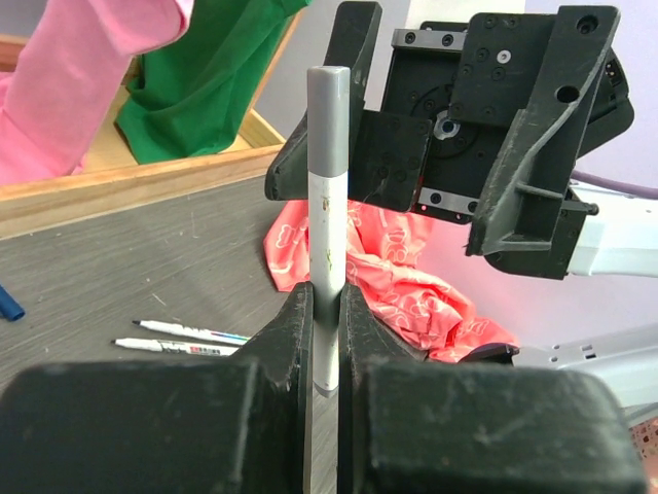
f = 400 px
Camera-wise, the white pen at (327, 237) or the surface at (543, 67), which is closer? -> It's the white pen at (327, 237).
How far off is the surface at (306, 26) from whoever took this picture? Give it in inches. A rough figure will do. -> Estimated at 27 in.
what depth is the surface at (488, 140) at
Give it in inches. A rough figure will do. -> Maybe 8 in.
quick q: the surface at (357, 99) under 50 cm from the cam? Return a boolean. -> true
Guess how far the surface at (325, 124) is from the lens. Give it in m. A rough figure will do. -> Close to 0.11 m.
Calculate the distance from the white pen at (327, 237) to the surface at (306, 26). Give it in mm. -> About 668 mm, straight-line.
